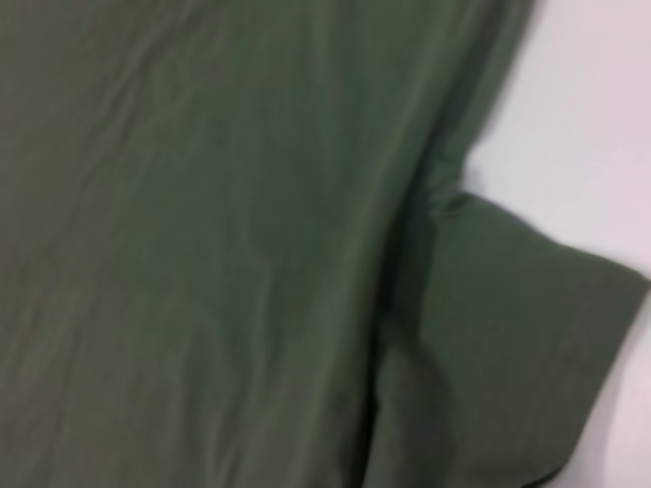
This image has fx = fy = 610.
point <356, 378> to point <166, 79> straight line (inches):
9.6
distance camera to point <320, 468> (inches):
9.4
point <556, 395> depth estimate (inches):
8.5
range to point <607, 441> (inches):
8.1
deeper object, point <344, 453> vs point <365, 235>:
point <365, 235>
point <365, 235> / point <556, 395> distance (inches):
4.1
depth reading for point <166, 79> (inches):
15.5
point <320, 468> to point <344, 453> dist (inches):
0.4
